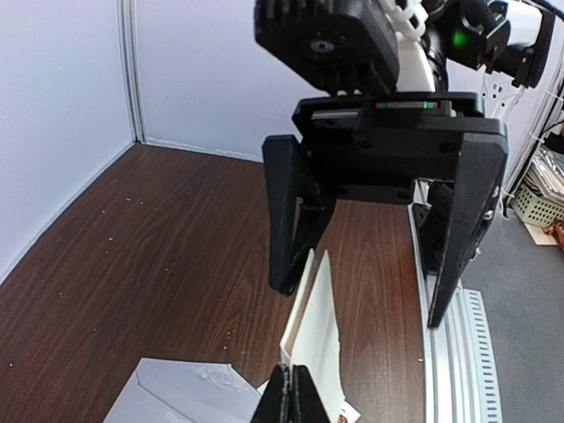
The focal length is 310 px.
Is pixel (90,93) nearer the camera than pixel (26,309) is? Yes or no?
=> No.
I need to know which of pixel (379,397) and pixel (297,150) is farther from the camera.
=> Probably pixel (379,397).
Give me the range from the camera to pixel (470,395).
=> About 31.8cm from the camera.
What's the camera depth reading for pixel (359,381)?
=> The depth is 34.3cm.
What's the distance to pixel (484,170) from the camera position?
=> 10.1cm, roughly.
